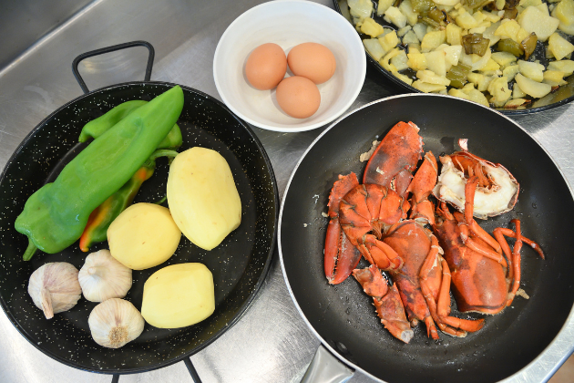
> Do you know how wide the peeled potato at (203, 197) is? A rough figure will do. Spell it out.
Seventy-four millimetres
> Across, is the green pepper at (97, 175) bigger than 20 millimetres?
Yes
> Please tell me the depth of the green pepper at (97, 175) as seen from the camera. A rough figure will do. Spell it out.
Four hundred seventy-three millimetres
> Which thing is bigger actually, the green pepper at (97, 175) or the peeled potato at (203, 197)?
The green pepper
